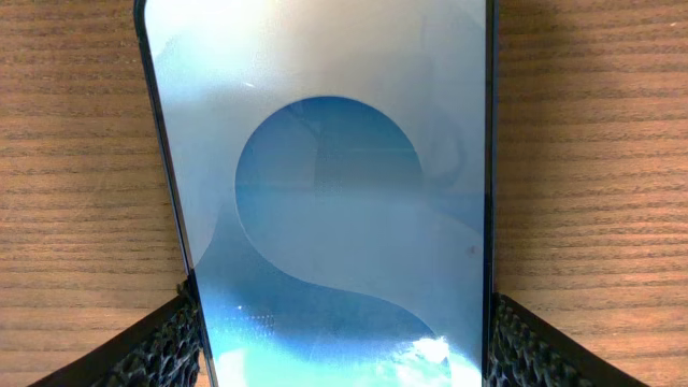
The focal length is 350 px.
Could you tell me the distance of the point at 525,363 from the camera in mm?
72

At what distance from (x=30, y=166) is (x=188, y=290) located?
52mm

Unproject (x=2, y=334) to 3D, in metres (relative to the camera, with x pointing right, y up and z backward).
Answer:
(-0.100, -0.041, -0.100)

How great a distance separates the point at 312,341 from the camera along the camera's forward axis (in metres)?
0.09

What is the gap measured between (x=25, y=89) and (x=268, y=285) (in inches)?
2.97

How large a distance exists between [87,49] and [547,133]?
0.11 m

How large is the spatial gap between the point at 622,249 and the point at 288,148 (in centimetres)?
9.3

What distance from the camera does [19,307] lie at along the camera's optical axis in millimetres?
98

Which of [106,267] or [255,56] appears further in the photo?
[106,267]

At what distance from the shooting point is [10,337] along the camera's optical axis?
3.95 inches

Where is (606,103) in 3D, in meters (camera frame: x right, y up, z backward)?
(0.064, 0.022, -0.085)

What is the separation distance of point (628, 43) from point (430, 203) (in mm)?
61

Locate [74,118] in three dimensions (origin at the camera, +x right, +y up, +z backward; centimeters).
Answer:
(-6.7, 1.9, -8.5)

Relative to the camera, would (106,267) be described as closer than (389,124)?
No

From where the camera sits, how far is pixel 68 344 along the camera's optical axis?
0.10 metres

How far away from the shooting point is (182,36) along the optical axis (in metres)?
0.07

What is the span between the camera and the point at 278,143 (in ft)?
0.25

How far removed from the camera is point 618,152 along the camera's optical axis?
0.09 meters

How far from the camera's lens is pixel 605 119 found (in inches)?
3.37

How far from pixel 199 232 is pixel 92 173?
35 millimetres
